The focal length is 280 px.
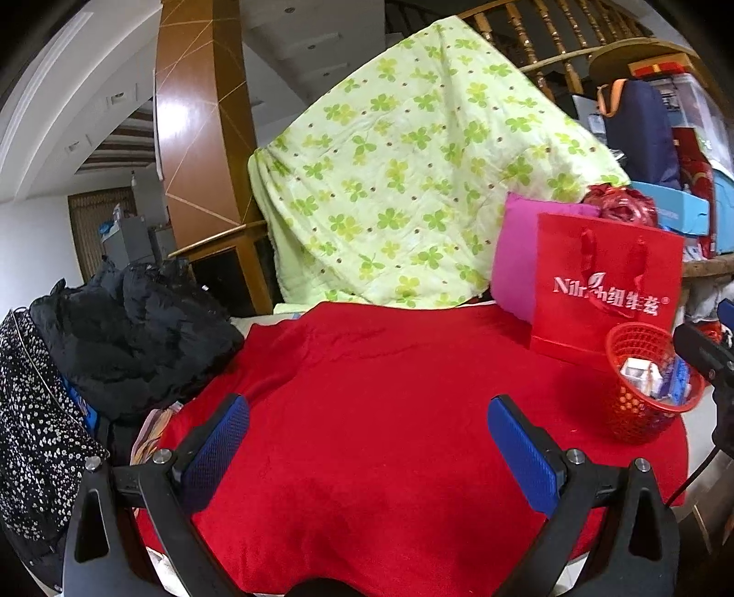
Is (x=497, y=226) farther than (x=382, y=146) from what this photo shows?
No

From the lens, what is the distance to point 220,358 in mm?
671

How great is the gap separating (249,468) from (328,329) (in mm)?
487

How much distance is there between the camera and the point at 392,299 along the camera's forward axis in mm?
1063

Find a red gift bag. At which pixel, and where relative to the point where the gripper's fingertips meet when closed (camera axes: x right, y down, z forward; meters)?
(605, 294), offset (0.491, -0.079, 0.294)

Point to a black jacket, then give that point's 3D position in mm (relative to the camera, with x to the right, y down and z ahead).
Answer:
(133,331), at (-677, 45, 611)

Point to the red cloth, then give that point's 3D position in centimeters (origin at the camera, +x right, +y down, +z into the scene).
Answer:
(367, 358), at (0.1, 11.6, 75.5)

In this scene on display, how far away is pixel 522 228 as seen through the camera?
0.694 meters

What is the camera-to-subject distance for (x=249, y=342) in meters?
0.883

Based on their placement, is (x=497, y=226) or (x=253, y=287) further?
(x=253, y=287)

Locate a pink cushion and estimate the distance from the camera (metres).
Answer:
[518,256], 0.708 metres

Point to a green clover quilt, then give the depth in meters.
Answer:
(413, 174), 1.066 meters

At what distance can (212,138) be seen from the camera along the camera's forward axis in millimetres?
862

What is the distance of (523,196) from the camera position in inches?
29.97

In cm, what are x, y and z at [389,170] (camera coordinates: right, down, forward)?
(9.6, -60.7, 106.9)

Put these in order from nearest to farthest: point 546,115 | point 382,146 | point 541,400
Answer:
point 541,400 → point 546,115 → point 382,146

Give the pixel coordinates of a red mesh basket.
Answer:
(651, 391)

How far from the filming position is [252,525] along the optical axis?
1.132 ft

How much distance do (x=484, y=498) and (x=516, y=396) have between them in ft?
0.779

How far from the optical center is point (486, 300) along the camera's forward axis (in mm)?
1021

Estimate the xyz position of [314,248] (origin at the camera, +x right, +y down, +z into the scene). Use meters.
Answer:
(-0.206, -0.265, 1.077)

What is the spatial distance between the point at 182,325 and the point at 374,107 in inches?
44.00

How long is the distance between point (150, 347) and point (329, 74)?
159.68 inches
